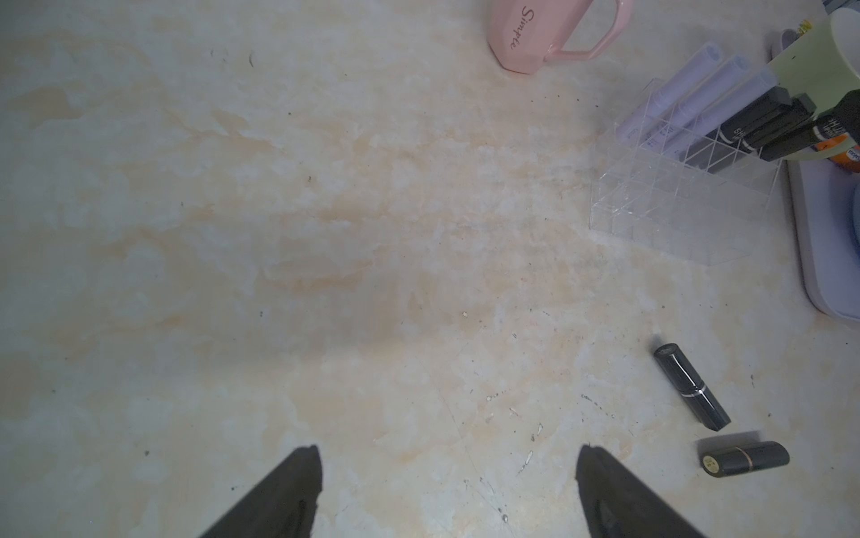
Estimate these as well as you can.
Lining up with the organizer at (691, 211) — what's the left/right and up/down move for the gripper? Answer in a sentence. To point right at the organizer, I need to shift 266 millimetres right and 9 millimetres up.
What up/down adjustment of the end effector, in its own frame, centers it on the pink mug? Answer in a sentence. The up/down offset of the pink mug from the tool axis, in the tool frame, is 155 millimetres up.
gripper has to go right for the pink mug? Return a boolean. true
What advance is still needed to bring the fingertips level with the pink mug? Answer in a sentence. Only counting the approach direction, the pink mug is forward of the fingertip plane by 256 millimetres.
